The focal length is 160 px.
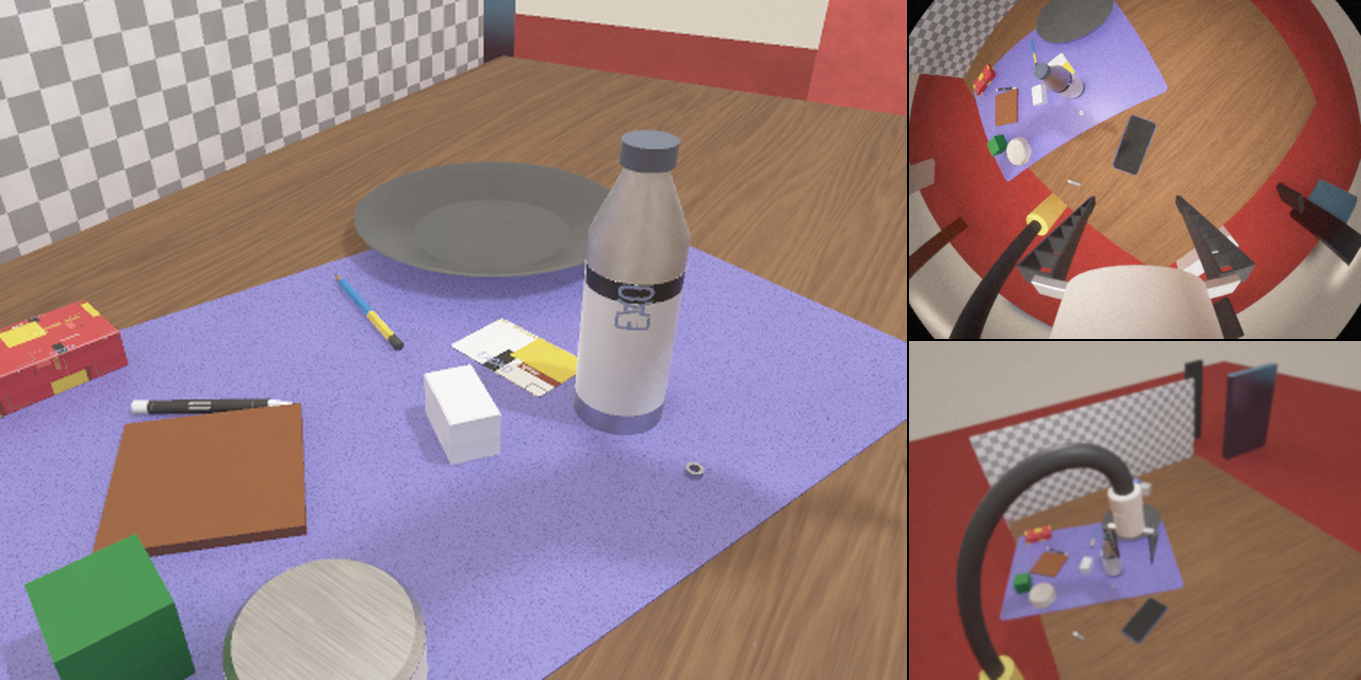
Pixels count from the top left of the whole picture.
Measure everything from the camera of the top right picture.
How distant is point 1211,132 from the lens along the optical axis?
41.0 centimetres

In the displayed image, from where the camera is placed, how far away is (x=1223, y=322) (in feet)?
4.63

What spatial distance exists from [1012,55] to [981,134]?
1.44 metres

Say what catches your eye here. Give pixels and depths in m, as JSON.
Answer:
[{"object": "phone", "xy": [1134, 145], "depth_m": 0.414}, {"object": "plug", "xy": [1074, 182], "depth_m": 0.440}, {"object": "card", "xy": [1061, 61], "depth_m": 0.356}, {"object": "block", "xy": [1039, 95], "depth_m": 0.352}, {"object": "can", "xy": [1019, 151], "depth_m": 0.390}, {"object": "tile", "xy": [1006, 107], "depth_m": 0.379}]

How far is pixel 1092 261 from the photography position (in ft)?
4.90

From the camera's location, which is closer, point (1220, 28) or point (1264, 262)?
point (1220, 28)

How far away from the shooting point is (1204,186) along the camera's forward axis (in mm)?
452

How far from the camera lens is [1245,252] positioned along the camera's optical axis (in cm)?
149.5

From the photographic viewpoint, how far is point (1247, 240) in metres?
1.44

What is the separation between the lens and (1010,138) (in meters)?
0.41

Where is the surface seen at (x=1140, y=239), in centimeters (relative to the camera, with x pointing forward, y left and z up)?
(50.2, -1.7, -22.8)

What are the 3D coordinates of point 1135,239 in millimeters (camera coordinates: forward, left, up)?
(502, -3, -228)

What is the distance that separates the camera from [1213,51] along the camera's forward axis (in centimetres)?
34.5

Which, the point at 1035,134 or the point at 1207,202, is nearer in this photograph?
the point at 1035,134

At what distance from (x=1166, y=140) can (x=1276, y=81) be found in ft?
1.55

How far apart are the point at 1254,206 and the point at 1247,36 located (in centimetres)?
154.8

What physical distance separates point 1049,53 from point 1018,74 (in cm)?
12.1

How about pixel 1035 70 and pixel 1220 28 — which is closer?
pixel 1035 70
